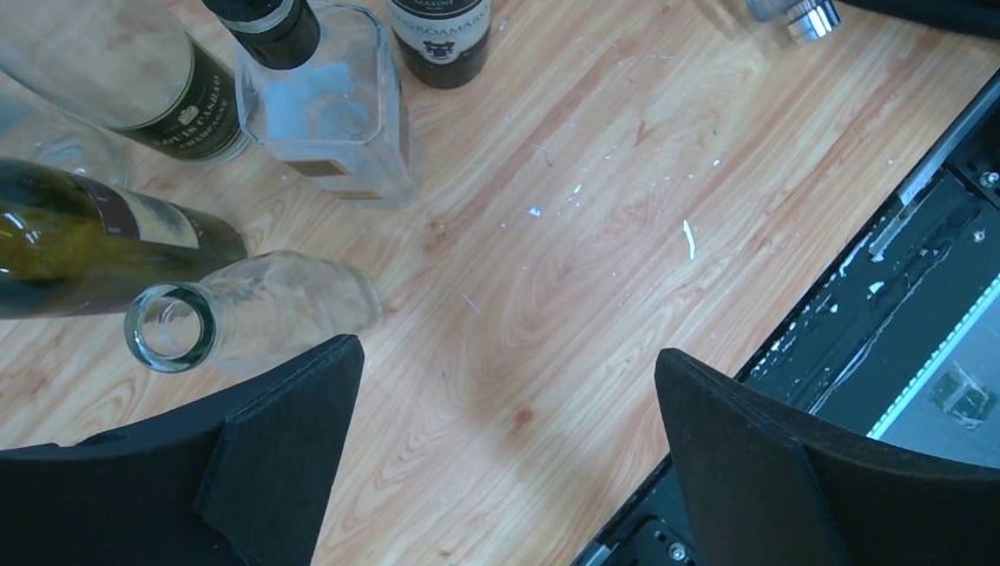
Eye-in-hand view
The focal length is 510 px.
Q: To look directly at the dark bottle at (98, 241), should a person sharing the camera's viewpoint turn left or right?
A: left
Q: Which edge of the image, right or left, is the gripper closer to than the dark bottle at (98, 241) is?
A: right
